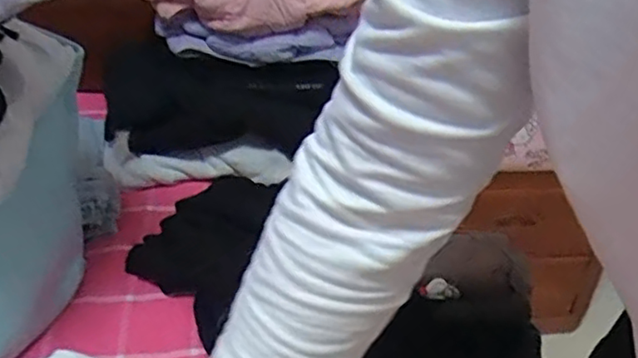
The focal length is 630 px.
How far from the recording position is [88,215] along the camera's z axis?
97.5cm

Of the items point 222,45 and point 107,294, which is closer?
point 107,294

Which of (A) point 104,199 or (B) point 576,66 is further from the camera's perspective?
(A) point 104,199

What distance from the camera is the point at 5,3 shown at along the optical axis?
0.479 m

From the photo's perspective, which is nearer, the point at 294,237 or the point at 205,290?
the point at 294,237

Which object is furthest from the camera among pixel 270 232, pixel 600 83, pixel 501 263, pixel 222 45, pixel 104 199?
pixel 222 45

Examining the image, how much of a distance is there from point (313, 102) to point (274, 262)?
2.614 ft

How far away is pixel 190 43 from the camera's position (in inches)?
44.25

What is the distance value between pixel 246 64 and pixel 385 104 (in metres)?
0.860

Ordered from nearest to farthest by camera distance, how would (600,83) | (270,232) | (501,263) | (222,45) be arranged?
(600,83) → (270,232) → (501,263) → (222,45)

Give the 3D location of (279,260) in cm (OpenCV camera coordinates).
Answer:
(-2.3, 4.7, 36.8)

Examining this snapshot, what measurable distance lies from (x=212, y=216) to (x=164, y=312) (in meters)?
0.168

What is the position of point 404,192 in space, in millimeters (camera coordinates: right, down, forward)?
(45, 7, 332)

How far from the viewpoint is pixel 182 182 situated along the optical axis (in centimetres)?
112.6

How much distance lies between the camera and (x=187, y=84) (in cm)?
110.3

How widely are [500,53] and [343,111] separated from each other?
0.299 feet

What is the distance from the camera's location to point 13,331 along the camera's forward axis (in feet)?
2.529

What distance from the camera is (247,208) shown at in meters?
0.972

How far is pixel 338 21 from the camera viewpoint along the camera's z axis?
3.813 ft

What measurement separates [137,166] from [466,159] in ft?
2.842

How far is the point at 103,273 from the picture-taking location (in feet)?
3.004

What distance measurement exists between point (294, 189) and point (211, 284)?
0.575 metres

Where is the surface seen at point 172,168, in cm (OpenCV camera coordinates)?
(-25.4, -1.9, 109.8)
